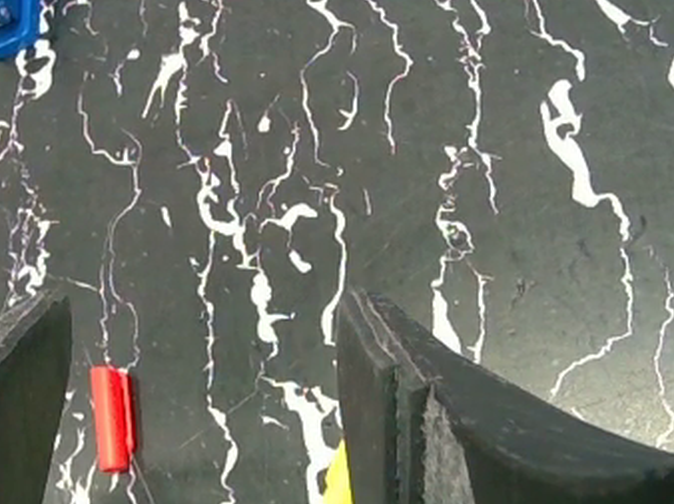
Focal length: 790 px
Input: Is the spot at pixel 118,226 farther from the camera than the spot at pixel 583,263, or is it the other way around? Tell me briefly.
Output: I think the spot at pixel 118,226.
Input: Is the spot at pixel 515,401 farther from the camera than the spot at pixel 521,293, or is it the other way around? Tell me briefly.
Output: I think the spot at pixel 521,293.
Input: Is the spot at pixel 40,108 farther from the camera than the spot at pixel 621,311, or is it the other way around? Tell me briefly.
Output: I think the spot at pixel 40,108.
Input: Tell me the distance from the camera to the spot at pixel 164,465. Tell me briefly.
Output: The spot at pixel 164,465 sits about 0.304 m away.
